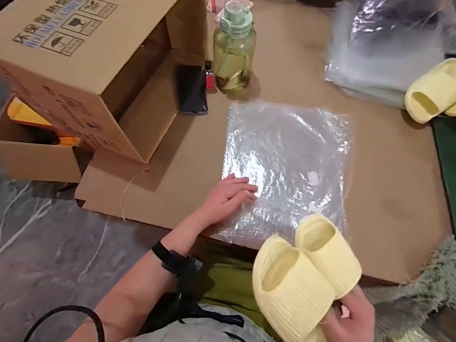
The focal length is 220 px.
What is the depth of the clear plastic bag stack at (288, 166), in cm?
57.0
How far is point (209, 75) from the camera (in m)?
0.62
